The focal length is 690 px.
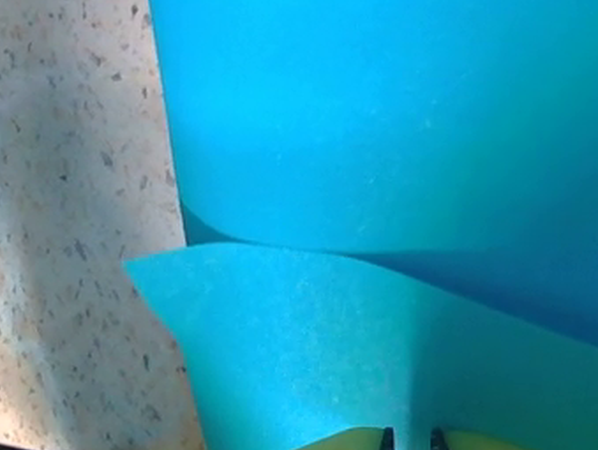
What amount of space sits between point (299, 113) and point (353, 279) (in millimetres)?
24

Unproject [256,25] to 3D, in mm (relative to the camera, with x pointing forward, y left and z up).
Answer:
(98, 6, 28)

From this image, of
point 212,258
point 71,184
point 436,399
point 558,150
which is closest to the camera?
point 558,150

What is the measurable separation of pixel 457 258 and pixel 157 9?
0.068 meters

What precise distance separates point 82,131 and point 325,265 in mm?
72

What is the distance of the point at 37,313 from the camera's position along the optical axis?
0.184 meters

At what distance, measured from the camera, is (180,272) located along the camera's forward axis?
0.410 feet

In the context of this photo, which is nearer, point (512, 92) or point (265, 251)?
point (512, 92)

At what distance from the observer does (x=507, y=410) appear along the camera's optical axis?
0.082 meters

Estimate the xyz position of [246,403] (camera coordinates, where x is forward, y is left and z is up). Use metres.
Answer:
(0.121, 0.009, -0.030)

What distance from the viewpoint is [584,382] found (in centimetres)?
7.3

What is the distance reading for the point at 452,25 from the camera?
75 mm

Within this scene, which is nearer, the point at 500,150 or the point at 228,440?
the point at 500,150

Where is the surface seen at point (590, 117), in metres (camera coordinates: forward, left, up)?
(0.066, -0.029, 0.011)

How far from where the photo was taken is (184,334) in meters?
0.129

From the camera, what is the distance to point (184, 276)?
12.4 cm

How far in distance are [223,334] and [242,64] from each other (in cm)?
4.6

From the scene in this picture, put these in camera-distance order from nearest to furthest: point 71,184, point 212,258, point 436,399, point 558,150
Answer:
point 558,150, point 436,399, point 212,258, point 71,184

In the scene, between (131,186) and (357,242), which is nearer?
(357,242)

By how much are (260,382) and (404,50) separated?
0.202 feet

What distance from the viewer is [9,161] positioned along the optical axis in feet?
0.577

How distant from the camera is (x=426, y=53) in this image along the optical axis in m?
0.079

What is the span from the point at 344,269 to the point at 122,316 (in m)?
0.072
